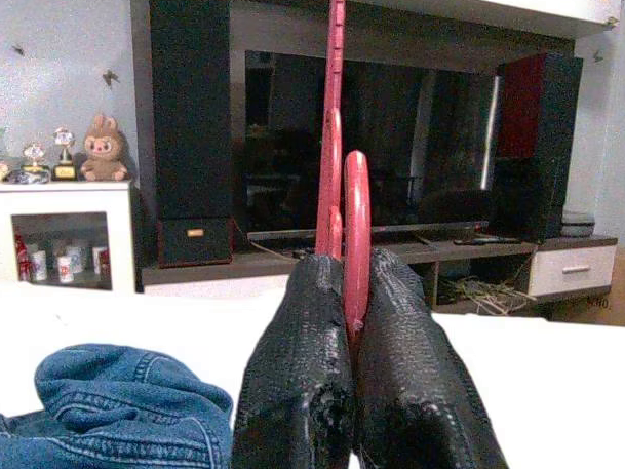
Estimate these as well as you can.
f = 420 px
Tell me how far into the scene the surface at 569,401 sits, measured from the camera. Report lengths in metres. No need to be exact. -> About 0.38 metres.
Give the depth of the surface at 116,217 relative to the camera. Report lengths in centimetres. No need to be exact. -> About 120 centimetres.
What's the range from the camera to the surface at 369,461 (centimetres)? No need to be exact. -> About 6 centimetres.
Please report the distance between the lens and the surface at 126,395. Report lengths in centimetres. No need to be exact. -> About 27 centimetres.
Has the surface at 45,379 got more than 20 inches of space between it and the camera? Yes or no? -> No.
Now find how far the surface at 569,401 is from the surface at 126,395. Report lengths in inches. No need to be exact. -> About 15 inches.
